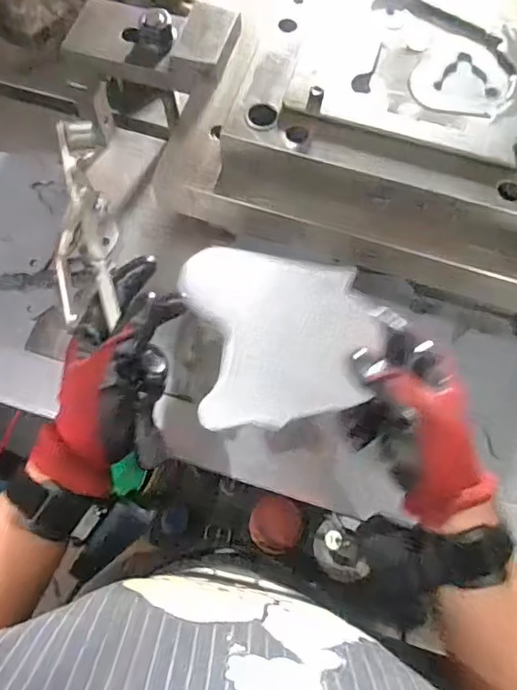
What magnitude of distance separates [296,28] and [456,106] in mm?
170

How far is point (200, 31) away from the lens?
0.54 metres

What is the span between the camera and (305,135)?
47.5 centimetres

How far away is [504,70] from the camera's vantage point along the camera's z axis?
50.1cm

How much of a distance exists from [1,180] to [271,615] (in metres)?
0.55

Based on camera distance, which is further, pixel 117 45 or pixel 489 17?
pixel 117 45

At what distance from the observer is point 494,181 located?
0.47 m

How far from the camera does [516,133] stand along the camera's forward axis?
472 mm

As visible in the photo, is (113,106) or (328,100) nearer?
(328,100)

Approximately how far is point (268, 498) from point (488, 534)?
297 mm

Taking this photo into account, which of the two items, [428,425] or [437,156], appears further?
[437,156]

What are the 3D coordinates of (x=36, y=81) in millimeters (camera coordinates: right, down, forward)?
(-315, -373, 753)

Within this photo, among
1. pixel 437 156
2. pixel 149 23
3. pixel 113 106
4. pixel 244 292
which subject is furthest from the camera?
pixel 113 106

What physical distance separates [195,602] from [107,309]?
212 mm

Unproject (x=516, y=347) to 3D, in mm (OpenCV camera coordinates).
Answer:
(286, 3, 617)

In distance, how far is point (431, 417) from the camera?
36.1cm

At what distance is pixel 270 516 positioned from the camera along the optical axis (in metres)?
0.61

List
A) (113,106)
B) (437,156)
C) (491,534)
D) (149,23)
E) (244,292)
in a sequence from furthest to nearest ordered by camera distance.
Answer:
(113,106)
(149,23)
(437,156)
(244,292)
(491,534)

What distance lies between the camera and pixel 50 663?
0.25 m

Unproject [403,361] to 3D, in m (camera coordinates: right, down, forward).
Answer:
(0.100, 0.011, 0.381)

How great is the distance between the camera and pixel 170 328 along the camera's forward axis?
0.60 meters

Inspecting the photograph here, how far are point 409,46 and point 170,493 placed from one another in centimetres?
51.9

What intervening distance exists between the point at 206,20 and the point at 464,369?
1.516 ft
